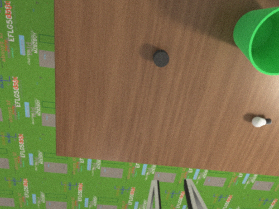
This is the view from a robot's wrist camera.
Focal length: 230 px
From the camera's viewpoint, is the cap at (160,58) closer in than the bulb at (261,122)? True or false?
true
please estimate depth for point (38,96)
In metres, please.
1.301 m
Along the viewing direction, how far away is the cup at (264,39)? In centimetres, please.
37.4 cm
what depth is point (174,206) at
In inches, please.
70.1 in
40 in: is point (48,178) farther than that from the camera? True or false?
true
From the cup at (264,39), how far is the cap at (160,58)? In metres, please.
0.175 m
